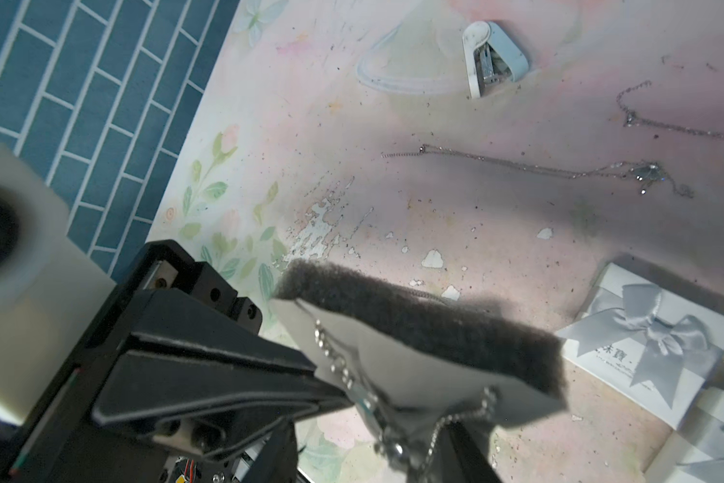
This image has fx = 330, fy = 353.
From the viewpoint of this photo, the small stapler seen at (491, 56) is 32.4 cm away.
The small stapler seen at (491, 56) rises 2.8 cm from the table.
